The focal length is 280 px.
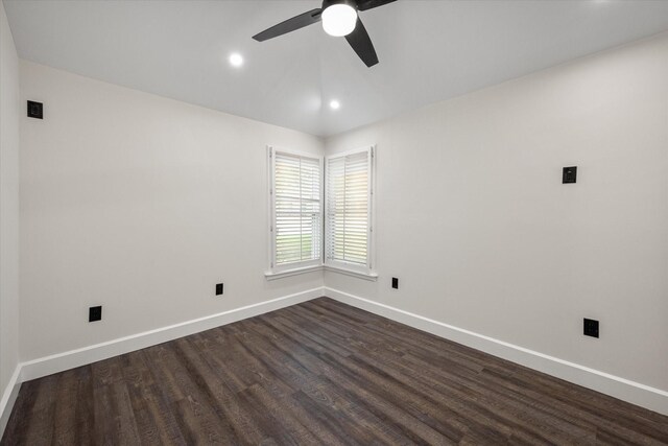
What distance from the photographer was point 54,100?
2.18 metres

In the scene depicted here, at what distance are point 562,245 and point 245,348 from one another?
277cm

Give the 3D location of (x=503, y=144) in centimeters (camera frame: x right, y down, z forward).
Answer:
(147, -68, 244)

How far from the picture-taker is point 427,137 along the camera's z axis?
2.95 m

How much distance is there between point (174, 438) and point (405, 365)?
1655mm

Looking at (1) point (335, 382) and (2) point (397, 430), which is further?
(1) point (335, 382)

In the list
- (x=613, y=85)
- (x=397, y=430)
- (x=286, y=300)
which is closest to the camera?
(x=397, y=430)

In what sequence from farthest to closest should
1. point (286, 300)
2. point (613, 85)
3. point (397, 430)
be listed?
point (286, 300)
point (613, 85)
point (397, 430)

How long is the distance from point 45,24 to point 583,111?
12.4ft

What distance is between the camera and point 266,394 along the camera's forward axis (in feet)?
6.42

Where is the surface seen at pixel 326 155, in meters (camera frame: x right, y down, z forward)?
(-0.11, -0.98, 4.10)

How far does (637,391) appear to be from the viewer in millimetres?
1859

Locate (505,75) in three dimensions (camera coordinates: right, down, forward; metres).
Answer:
(1.43, -1.23, 2.36)

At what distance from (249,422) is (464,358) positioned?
1.79m

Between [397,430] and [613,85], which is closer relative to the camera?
[397,430]

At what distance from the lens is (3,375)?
5.48 ft

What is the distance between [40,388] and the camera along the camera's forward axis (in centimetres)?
200

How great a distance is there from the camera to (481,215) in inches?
101

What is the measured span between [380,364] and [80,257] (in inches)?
103

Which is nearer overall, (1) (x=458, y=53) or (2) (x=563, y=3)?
(2) (x=563, y=3)

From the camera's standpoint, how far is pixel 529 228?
231 centimetres

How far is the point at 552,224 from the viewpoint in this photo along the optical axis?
2.19 metres

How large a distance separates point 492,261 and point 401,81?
188cm
